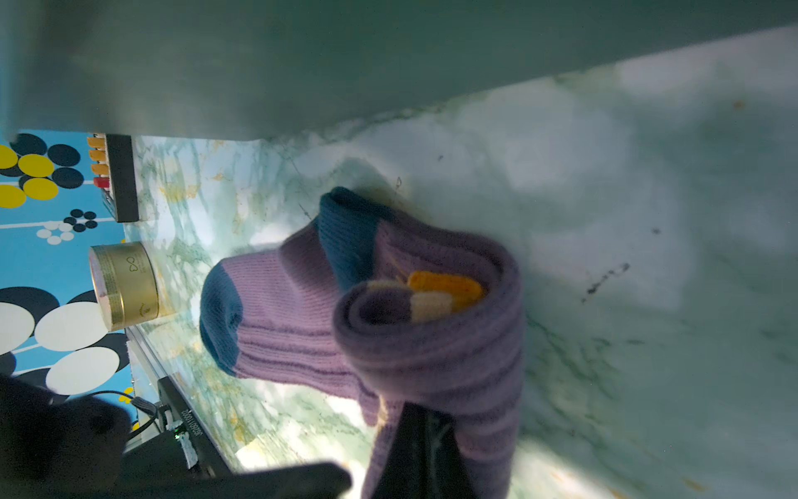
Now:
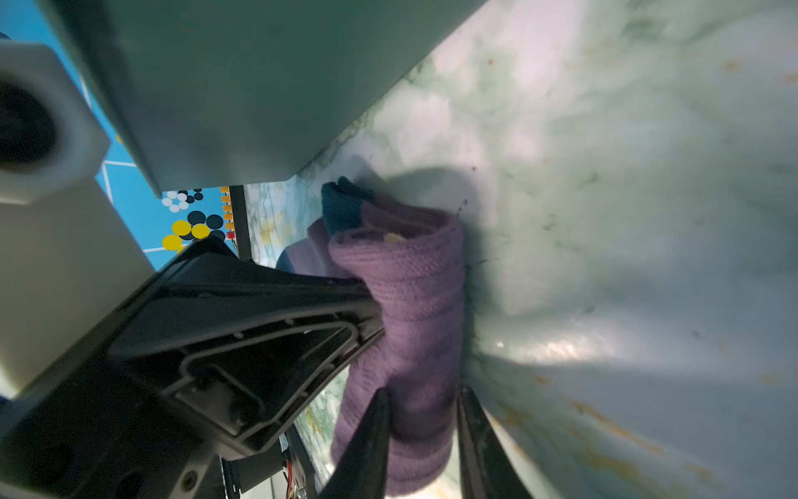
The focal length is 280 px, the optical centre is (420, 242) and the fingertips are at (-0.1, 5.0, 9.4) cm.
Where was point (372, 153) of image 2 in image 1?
[446, 153]
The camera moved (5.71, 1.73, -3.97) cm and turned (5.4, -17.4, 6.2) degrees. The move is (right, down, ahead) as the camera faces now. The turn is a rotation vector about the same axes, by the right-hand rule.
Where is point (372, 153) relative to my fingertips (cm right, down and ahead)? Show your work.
Match in image 1: (446, 153)
Lens distortion: small
Corrected for the turn = (446, 153) rotated by (-5.4, 17.4, -6.2) degrees = (526, 169)
Disparity in x = 526 − 372 = 154 px
Pixels from centre = 526 − 420 = 106 px
Depth = (focal length × move right − pixels from centre × move ahead) ÷ disparity = (280 × 5.71 − 106 × (-3.97)) ÷ 154 = (1598.8 − (-420.82)) ÷ 154 = 2019.62 ÷ 154 = 13.1 cm
Right of the camera ≈ -2.2 cm
Down from the camera ≈ -4.0 cm
From the fingertips = (right, down, depth) − fingertips = (-2.2, -4.0, 13.1) − (-0.1, 5.0, 9.4) = (-2.1, -9.0, 3.7) cm
Would closing now pinch that exact spot? no
